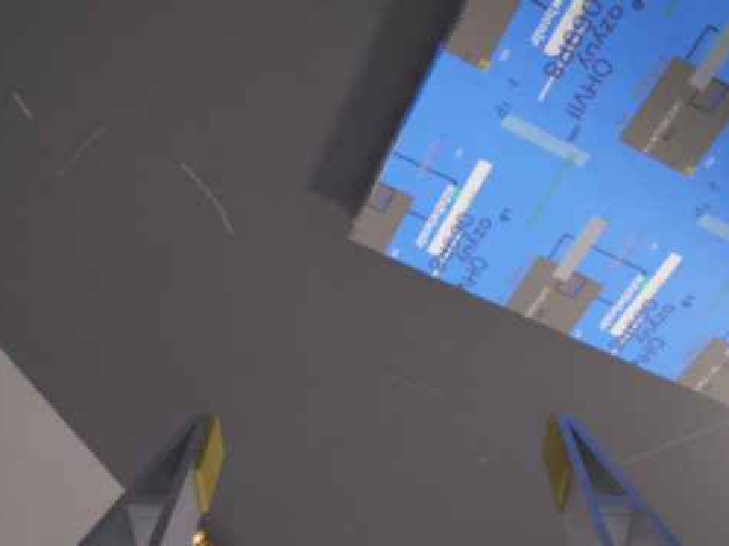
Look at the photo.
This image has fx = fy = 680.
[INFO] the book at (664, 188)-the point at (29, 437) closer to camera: the book at (664, 188)
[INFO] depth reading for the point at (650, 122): 182mm
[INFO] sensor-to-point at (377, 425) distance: 262mm
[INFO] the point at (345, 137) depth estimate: 204mm
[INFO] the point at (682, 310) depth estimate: 211mm
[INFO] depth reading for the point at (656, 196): 193mm
